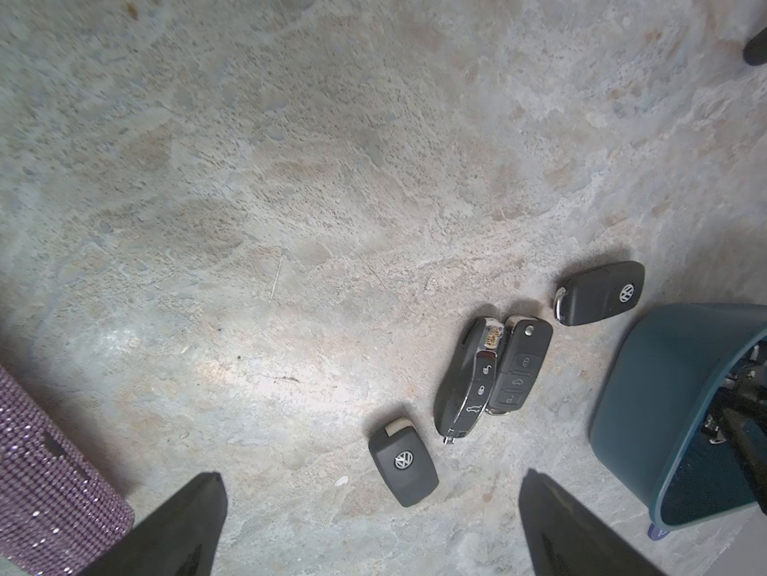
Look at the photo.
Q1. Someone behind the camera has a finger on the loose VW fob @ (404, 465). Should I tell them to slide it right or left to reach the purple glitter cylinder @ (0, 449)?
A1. Left

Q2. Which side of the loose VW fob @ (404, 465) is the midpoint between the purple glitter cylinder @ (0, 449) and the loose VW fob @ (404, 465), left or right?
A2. Left

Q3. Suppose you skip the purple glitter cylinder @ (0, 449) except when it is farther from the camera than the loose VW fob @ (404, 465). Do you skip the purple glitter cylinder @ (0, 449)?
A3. Yes

